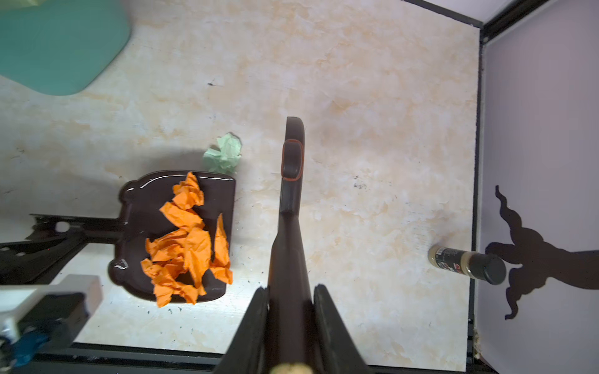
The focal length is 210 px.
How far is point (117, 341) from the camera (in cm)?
31.3
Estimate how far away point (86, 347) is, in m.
0.306
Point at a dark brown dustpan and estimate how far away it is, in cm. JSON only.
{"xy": [144, 195], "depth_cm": 28.1}
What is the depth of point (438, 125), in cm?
45.0
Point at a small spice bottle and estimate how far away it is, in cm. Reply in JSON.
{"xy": [483, 266], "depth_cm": 31.4}
